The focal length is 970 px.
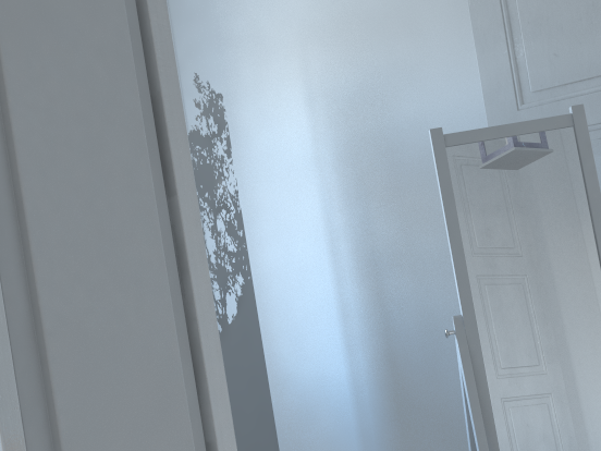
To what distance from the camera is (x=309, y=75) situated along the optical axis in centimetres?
448

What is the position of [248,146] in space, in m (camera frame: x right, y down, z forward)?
(-0.25, -0.38, 4.70)

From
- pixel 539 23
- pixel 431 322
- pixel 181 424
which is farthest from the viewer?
pixel 431 322

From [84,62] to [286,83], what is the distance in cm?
342

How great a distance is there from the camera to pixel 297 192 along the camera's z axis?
454 centimetres

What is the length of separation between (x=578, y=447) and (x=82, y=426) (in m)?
2.22

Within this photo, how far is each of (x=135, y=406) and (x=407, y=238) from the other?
10.3 ft

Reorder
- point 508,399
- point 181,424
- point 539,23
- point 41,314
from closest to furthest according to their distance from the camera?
point 41,314 → point 181,424 → point 508,399 → point 539,23

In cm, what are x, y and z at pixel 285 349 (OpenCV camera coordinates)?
(-7, 59, 461)

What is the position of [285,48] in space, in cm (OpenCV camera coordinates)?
(-7, -82, 455)

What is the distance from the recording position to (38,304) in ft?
3.45

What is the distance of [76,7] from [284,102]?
134 inches

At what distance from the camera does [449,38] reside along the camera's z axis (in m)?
4.08

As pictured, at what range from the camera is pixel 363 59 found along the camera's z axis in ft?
14.2

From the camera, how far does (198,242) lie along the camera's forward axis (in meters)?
1.29

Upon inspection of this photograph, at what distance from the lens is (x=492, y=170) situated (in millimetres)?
3091

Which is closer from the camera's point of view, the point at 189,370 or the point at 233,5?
the point at 189,370

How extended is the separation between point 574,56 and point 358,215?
1.18 meters

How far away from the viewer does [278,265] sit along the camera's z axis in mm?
4616

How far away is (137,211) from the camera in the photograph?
1.20 meters

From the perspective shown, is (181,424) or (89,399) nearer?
(89,399)

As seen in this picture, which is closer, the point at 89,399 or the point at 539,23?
the point at 89,399

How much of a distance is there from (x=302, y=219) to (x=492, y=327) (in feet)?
5.48
